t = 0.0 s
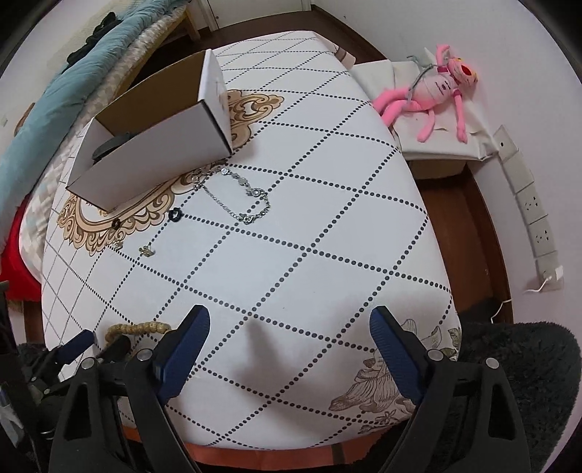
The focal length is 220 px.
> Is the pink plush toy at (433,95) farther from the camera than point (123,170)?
yes
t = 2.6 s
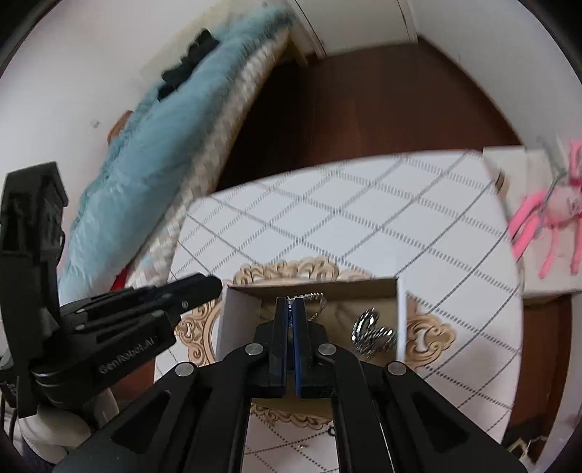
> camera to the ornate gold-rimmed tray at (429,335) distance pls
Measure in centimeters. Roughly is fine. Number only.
18
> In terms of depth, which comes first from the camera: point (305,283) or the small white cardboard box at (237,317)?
point (305,283)
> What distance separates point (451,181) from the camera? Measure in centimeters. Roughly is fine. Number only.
23
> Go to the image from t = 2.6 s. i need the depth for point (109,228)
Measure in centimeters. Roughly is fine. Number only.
38
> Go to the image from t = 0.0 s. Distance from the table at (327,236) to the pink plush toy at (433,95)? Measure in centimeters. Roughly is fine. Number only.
61
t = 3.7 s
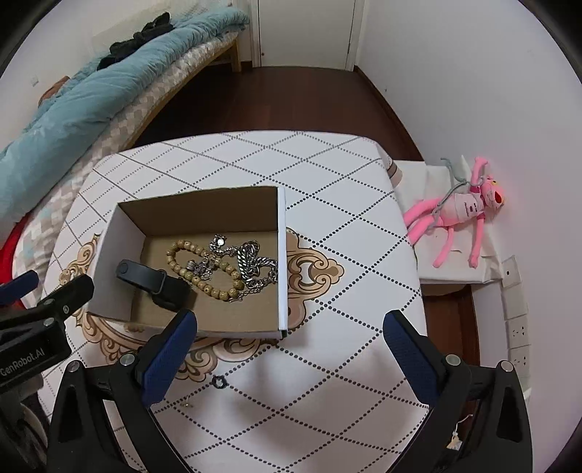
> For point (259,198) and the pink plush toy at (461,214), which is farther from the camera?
pink plush toy at (461,214)
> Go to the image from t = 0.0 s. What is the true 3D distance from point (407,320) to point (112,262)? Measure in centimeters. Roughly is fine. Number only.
28
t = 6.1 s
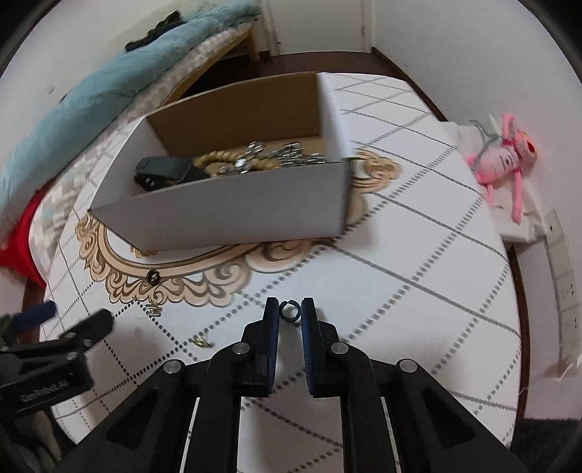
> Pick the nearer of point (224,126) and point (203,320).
point (203,320)
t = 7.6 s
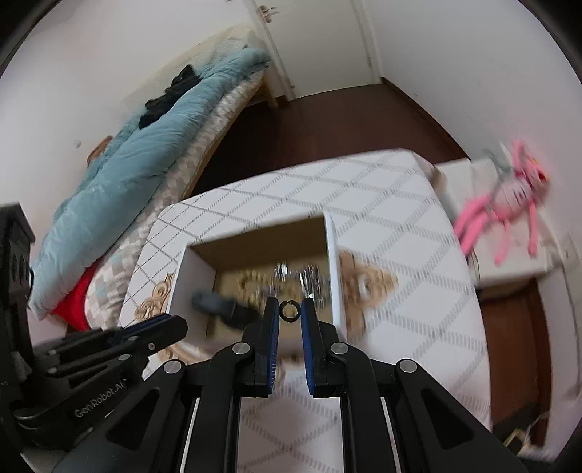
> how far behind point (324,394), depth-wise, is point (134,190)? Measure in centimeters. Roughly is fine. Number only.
38
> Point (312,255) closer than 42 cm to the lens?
yes
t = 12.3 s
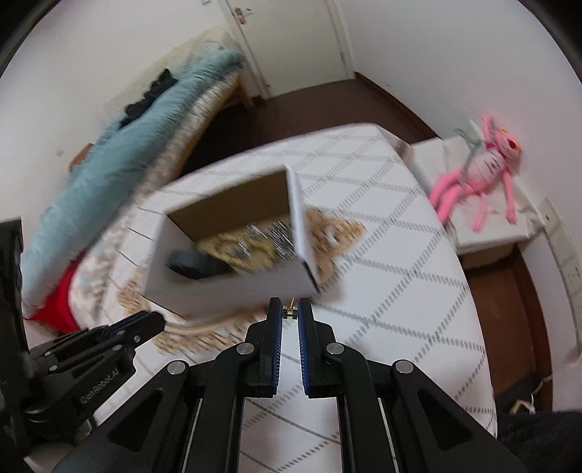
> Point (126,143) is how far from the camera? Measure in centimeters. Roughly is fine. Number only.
47
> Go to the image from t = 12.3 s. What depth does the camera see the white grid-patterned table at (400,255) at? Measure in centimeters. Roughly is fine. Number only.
21
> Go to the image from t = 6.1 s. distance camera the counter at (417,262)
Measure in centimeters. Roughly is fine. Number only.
14
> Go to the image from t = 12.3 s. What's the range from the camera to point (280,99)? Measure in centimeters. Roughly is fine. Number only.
174
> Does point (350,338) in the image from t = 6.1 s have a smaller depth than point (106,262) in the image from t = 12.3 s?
yes
